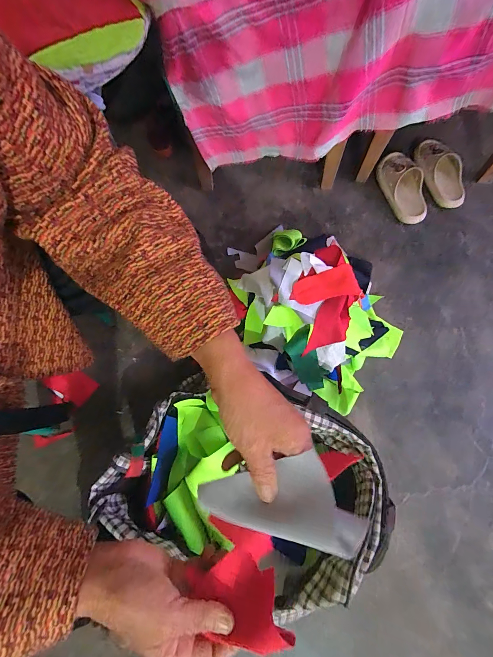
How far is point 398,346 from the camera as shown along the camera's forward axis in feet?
2.39

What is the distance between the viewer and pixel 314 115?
0.60 m

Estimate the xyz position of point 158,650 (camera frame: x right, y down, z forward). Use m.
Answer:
(-0.066, 0.243, 0.223)

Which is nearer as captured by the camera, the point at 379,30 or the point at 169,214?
the point at 169,214

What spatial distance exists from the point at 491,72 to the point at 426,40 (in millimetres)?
126

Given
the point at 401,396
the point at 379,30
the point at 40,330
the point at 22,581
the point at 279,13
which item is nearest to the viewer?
the point at 22,581

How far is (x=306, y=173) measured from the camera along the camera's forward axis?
874 mm

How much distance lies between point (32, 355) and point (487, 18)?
0.78 meters

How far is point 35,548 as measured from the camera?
9.44 inches

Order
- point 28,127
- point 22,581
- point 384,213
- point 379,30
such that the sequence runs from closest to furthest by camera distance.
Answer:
point 28,127, point 22,581, point 379,30, point 384,213

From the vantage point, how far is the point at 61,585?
0.23m

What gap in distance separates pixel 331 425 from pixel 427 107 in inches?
23.71

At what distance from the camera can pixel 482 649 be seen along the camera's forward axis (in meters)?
0.54

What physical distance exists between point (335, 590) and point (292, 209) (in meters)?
0.84

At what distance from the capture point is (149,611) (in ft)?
0.73

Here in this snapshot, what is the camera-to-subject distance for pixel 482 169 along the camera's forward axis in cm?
84.2

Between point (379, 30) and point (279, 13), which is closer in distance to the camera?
point (379, 30)

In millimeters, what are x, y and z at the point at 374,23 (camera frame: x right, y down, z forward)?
(190, -453, 439)

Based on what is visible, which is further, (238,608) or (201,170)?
(201,170)

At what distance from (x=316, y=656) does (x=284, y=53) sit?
1.12m

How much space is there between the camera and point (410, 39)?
45.2 centimetres

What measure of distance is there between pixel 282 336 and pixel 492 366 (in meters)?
0.52

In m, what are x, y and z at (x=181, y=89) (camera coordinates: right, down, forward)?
(-0.132, -0.485, 0.599)
